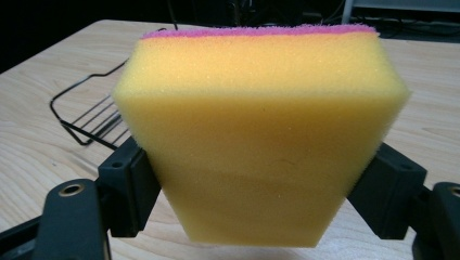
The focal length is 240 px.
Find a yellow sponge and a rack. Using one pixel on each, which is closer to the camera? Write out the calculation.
Yellow sponge: pixel (260, 134), depth ≈ 5.3 cm
Rack: pixel (89, 122), depth ≈ 30.7 cm
Comparison: 5.3 < 30.7
Closer to the camera: yellow sponge
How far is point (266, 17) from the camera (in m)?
1.77
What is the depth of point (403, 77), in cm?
27.6
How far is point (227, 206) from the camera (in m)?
0.08
